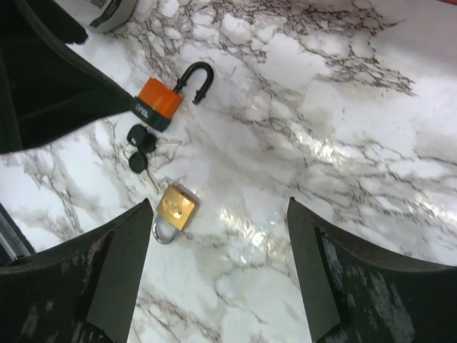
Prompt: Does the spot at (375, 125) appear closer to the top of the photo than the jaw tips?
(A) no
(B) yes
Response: B

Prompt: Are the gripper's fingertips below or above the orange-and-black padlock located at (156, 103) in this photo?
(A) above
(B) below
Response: B

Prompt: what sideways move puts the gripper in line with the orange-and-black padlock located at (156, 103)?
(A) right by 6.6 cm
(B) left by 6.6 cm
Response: B

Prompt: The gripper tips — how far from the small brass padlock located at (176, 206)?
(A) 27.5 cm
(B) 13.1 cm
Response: B

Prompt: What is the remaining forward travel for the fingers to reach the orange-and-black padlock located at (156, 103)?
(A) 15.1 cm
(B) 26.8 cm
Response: A

